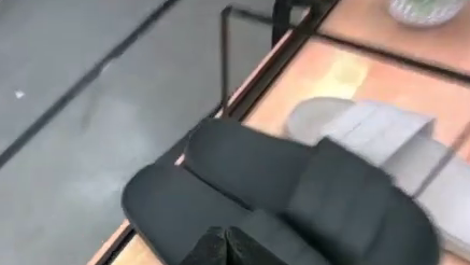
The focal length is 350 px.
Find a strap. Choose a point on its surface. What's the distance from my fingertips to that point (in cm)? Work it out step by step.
Where the fingertips would meet: at (224, 242), depth ≈ 11.0 cm
Strap: at (336, 211), depth ≈ 26.6 cm
Ahead = object depth - fingertip depth = 26.6 - 11.0 = 15.6 cm
Right of the fingertips ≈ 10.0 cm
Down from the fingertips ≈ 0.4 cm
Total distance = sqrt(ahead^2 + right^2 + down^2) = sqrt(15.6^2 + 10.0^2 + 0.4^2) = 18.5 cm
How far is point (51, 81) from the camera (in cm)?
204.5
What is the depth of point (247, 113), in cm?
45.9
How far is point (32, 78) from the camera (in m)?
2.090
